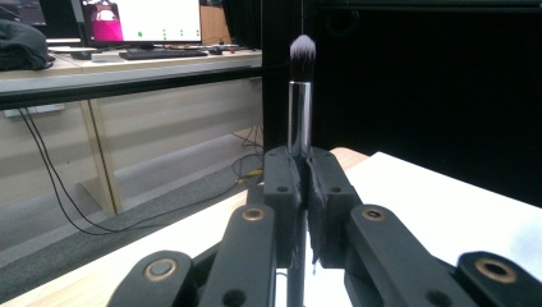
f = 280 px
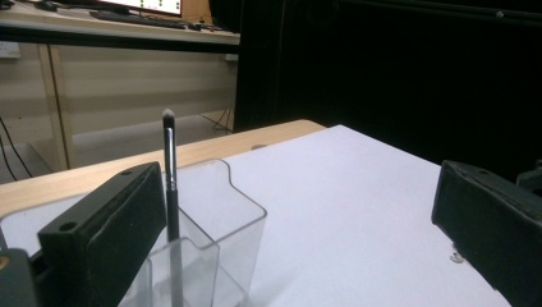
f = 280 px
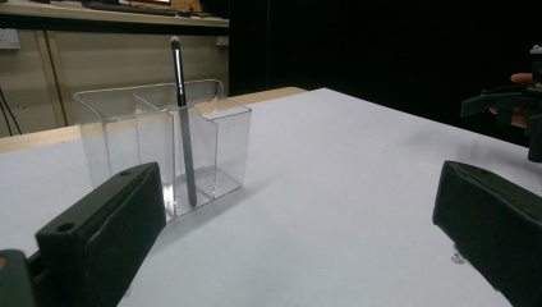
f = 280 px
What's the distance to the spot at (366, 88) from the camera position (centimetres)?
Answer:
128.2 centimeters
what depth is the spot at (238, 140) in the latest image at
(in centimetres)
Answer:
26.0 centimeters
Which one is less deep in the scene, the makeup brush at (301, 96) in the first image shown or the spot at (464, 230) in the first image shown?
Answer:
the makeup brush at (301, 96) in the first image shown
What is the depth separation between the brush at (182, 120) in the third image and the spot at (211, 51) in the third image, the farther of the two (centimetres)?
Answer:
159.7 centimeters
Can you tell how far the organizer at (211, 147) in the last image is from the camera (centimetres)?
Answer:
23.7 centimeters
